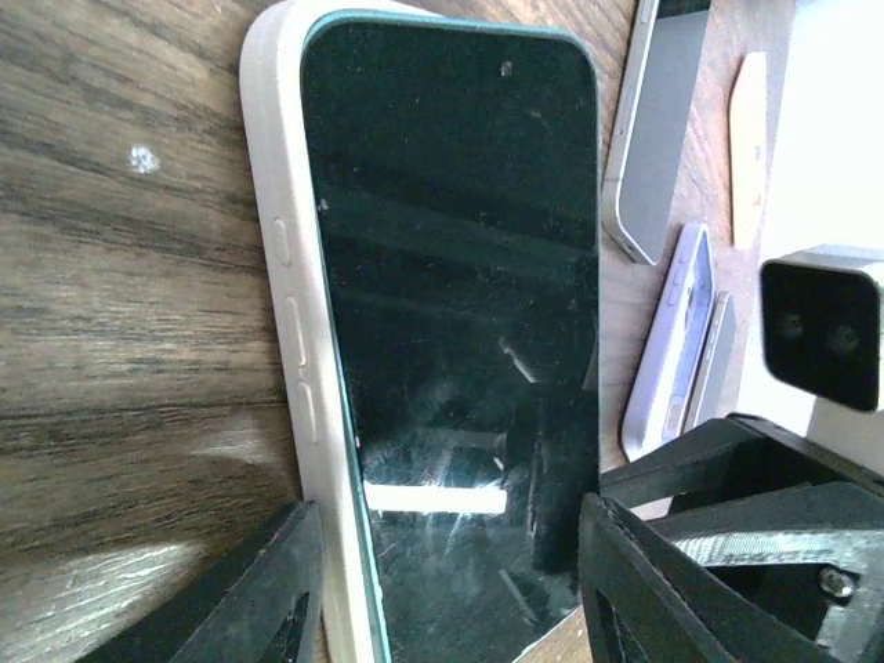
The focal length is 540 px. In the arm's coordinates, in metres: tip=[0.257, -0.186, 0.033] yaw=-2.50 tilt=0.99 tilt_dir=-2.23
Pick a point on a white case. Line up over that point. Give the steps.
White case: at (278, 35)
Where the gripper would land: (401, 514)
Gap right in the picture ≈ -0.018 m
Gap up in the picture ≈ 0.080 m
Picture right, in the arm's axes = (cos(yaw), sin(yaw)) = (cos(-2.50), sin(-2.50)) = (-0.801, -0.598)
Picture up, in the arm's axes = (-sin(yaw), cos(yaw)) = (0.598, -0.801)
Move = gap right · picture right + gap up · picture up = -0.018 · (-0.801, -0.598) + 0.080 · (0.598, -0.801) = (0.062, -0.053) m
Goal = tip + move = (0.257, -0.186) + (0.062, -0.053) = (0.319, -0.239) m
Distance to move = √(0.062² + (-0.053)²) = 0.082 m
Lined up before moving (within 0.02 m)? 0.082 ≥ 0.02, so no
